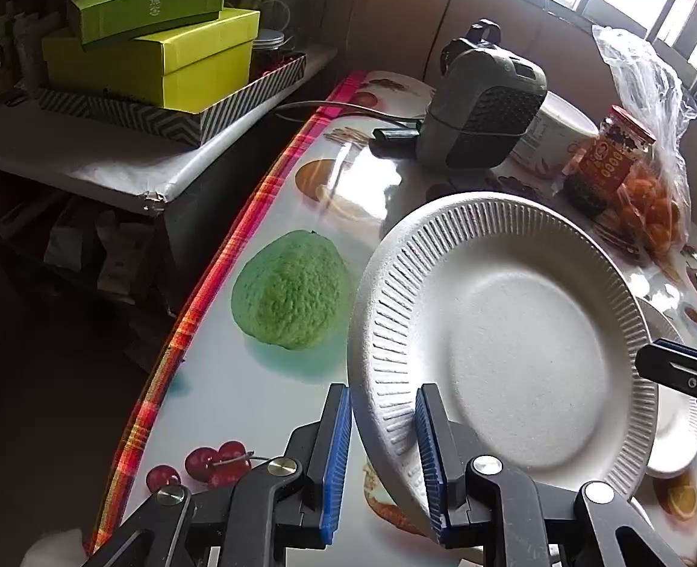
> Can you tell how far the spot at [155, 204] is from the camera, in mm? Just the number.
269
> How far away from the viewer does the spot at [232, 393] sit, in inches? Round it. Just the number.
7
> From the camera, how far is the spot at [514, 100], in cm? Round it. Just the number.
27
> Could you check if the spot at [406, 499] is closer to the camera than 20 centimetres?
yes
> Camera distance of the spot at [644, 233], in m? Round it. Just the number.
0.37
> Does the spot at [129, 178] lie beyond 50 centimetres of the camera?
no
